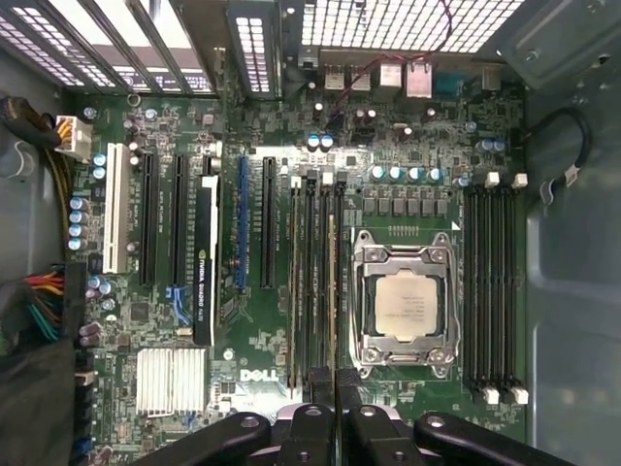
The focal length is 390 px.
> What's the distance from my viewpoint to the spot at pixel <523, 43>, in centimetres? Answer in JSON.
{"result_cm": 21.4}
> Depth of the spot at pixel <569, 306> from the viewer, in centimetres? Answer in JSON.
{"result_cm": 23.8}
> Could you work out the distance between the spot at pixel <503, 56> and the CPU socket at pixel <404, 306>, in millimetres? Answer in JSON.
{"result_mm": 171}
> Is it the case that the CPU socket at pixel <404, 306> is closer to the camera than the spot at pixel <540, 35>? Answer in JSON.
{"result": false}
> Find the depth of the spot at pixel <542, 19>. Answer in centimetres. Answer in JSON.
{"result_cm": 19.5}
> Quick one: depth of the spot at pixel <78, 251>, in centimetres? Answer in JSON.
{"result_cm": 25.6}
